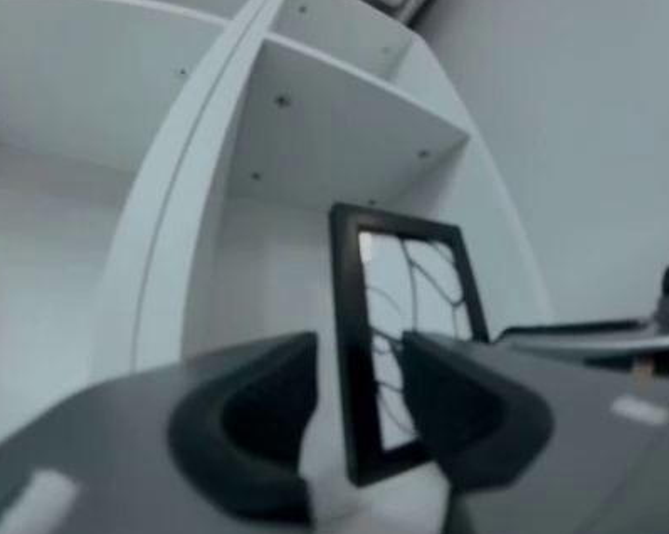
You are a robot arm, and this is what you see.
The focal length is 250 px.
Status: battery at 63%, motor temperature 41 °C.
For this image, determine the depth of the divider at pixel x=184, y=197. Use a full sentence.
Along the camera's viewing axis, the divider at pixel x=184, y=197 is 0.096 m out.
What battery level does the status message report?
The battery level is reported as 63%.
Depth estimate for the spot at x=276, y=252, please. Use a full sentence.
Relative to the camera, the spot at x=276, y=252 sits at a depth of 0.360 m.
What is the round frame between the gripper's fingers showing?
The frame is rectangular, not round.
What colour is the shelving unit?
White.
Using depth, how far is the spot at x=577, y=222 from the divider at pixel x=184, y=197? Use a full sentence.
A straight line from the spot at x=577, y=222 to the divider at pixel x=184, y=197 would be 0.666 m long.
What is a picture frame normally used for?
It is used to hold and display a picture or photo.
